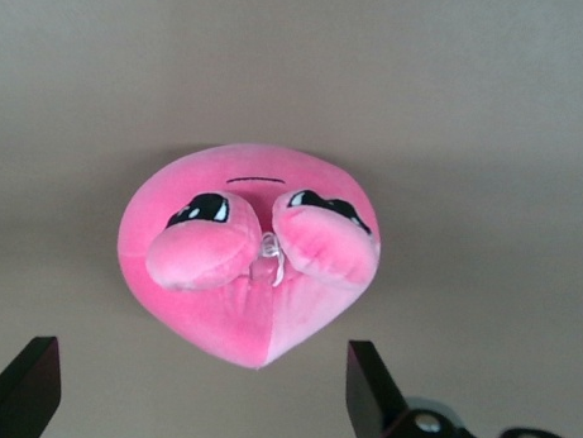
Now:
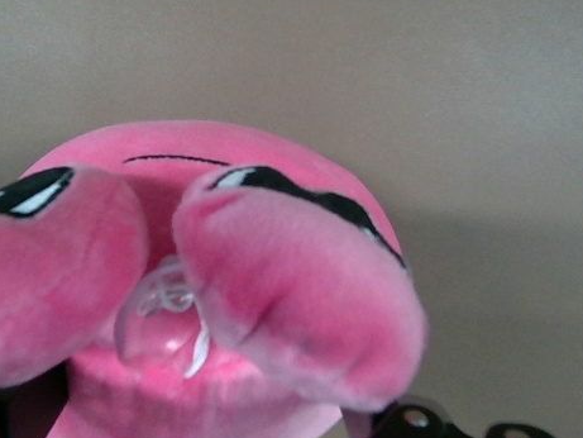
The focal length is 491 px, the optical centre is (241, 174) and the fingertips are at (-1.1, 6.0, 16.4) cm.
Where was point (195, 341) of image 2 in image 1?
[277, 270]
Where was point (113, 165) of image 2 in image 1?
[222, 184]
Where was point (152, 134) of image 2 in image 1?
[236, 163]
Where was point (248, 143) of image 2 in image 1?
[288, 164]
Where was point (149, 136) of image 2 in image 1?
[235, 164]
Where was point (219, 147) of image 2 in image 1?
[274, 169]
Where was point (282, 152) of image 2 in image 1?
[306, 167]
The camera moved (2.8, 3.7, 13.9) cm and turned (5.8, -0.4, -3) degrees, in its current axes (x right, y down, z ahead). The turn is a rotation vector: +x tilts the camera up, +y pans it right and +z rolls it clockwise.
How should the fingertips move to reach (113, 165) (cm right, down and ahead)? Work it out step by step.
Same point in image 1: (222, 184)
Lens distortion: small
Corrected for the turn = (222, 184) rotated by (-5.8, 0.4, 3) degrees = (224, 233)
Parallax in x = 224 - 113 = 111 px
Pixels from centre = 224 - 241 = -17 px
Depth = (focal length × move right - pixels from centre × move ahead) / parallax = (491 × 2.8 - (-17) × 13.9) / 111 = (1374.8 - (-236.3)) / 111 = 1611.1 / 111 = 14.5 cm
Right of the camera = (x - centre x) × depth / focal length = (113 - 241) × 14.5 / 491 = -3.8 cm
Down from the camera = (y - centre y) × depth / focal length = (165 - 174) × 14.5 / 491 = -0.3 cm
From the fingertips = (right, down, depth) - fingertips = (-3.8, -0.3, 14.5) - (-1.1, 6.0, 16.4) = (-2.7, -6.3, -1.9) cm
Is that point where the fingertips would close? no
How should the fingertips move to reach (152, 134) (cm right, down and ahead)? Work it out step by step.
Same point in image 1: (236, 163)
Lens distortion: small
Corrected for the turn = (236, 163) rotated by (-5.8, 0.4, 3) degrees = (239, 213)
Parallax in x = 239 - 152 = 87 px
Pixels from centre = 239 - 241 = -2 px
Depth = (focal length × move right - pixels from centre × move ahead) / parallax = (491 × 2.8 - (-2) × 13.9) / 87 = (1374.8 - (-27.8)) / 87 = 1402.6 / 87 = 16.1 cm
Right of the camera = (x - centre x) × depth / focal length = (152 - 241) × 16.1 / 491 = -2.9 cm
Down from the camera = (y - centre y) × depth / focal length = (134 - 174) × 16.1 / 491 = -1.3 cm
From the fingertips = (right, down, depth) - fingertips = (-2.9, -1.3, 16.1) - (-1.1, 6.0, 16.4) = (-1.8, -7.3, -0.3) cm
Is that point where the fingertips would close? no
